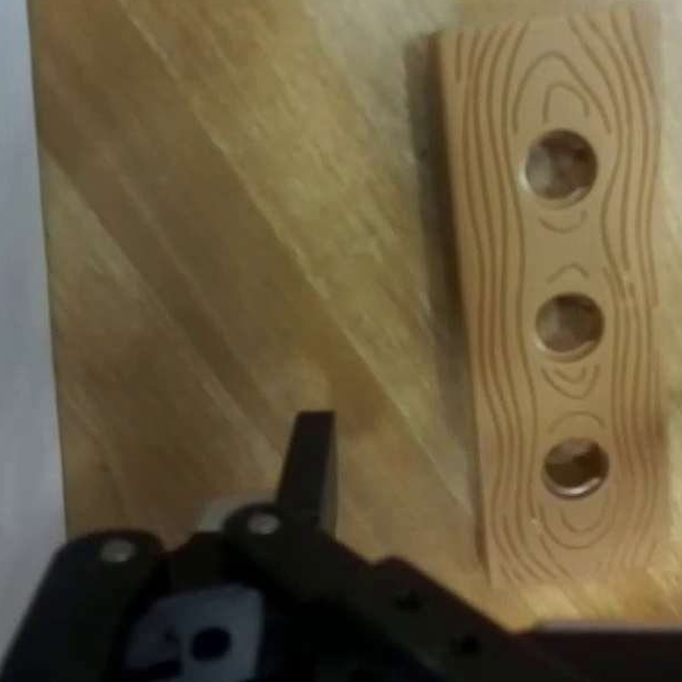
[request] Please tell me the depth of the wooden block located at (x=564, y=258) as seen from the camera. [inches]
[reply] 5.9
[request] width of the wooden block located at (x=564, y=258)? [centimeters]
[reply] 3.6
